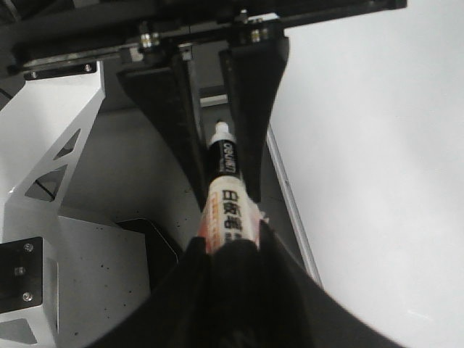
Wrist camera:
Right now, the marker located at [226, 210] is 1.8 cm from the gripper tips.
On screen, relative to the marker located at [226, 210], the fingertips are lower.
